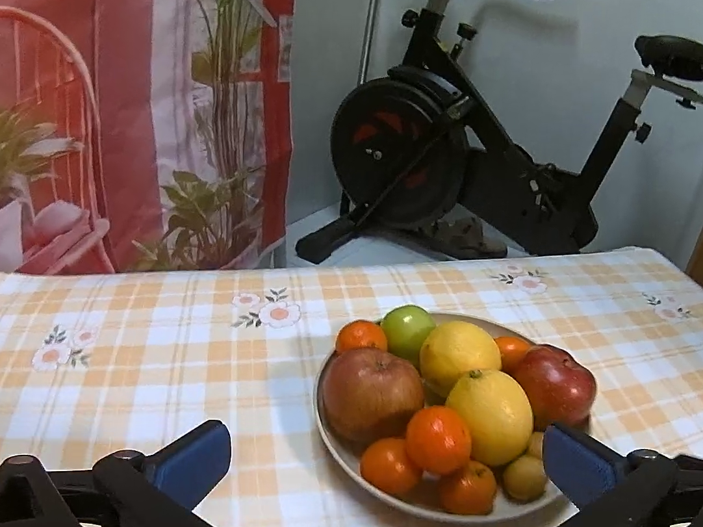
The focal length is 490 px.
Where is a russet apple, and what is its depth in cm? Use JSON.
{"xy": [372, 401], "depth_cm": 28.6}
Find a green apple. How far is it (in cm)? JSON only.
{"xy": [408, 329], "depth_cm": 35.5}
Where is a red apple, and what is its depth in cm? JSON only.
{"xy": [557, 388], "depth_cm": 29.9}
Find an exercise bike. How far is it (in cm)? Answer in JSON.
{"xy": [460, 144], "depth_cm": 127.0}
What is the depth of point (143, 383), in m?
0.34
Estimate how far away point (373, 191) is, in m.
1.49
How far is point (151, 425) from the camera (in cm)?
31.0
